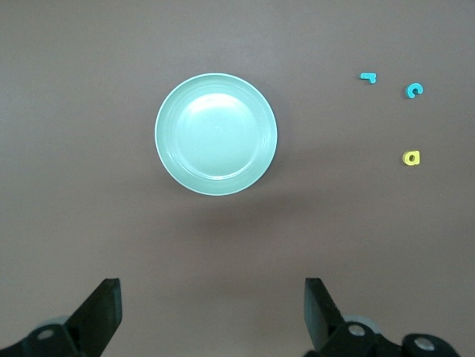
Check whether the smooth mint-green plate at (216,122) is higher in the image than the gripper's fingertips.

yes

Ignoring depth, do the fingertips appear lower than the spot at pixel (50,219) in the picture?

yes

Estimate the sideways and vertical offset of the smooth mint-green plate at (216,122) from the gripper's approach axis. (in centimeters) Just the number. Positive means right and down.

-1.9, -10.4

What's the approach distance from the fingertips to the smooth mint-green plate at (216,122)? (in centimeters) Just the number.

36.5

